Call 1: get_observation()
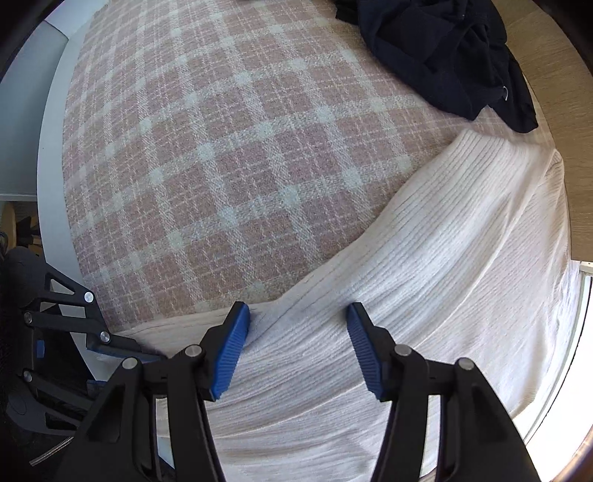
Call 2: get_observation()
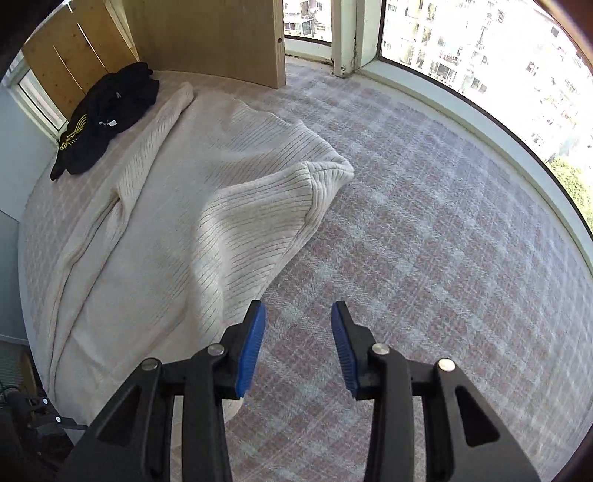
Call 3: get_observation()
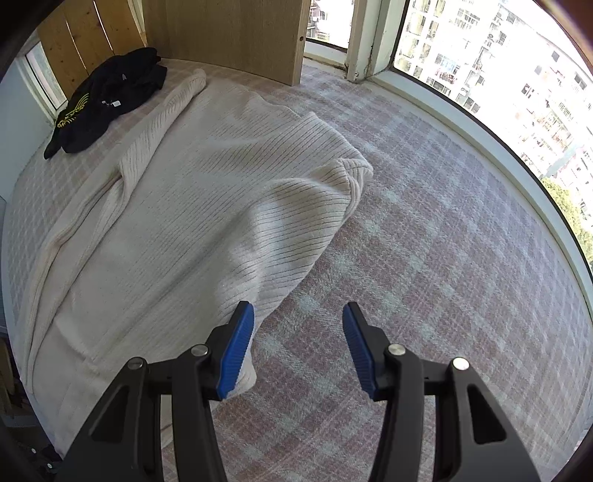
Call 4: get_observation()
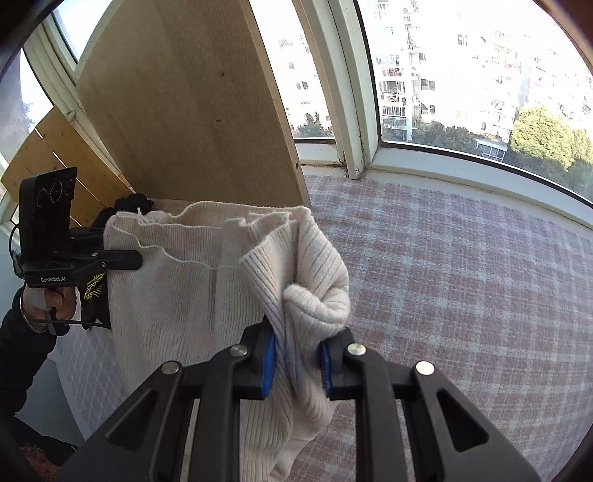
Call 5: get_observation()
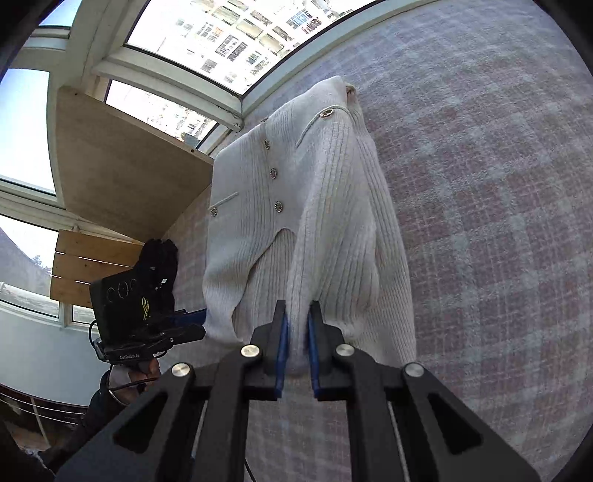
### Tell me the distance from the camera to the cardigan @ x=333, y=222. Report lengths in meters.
0.134 m

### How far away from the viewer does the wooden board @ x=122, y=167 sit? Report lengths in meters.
0.376 m

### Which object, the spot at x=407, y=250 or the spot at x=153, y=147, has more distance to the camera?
The spot at x=153, y=147

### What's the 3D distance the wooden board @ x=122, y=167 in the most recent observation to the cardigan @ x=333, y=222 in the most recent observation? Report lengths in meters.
0.503 m

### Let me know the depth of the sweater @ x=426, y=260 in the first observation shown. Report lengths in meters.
0.117 m

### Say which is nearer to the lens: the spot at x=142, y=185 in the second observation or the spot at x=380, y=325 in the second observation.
The spot at x=380, y=325 in the second observation

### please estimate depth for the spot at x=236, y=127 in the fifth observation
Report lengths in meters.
0.424 m

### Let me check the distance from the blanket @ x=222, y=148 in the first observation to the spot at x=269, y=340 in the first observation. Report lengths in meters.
0.112 m

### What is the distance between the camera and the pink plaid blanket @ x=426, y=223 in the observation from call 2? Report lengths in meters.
0.202 m

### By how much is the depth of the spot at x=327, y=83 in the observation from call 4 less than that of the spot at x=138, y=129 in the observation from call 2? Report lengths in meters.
0.037 m

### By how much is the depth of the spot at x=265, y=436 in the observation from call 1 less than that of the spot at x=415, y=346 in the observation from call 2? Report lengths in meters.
0.037 m

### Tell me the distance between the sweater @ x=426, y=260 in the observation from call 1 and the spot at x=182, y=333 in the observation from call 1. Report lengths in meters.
0.154 m

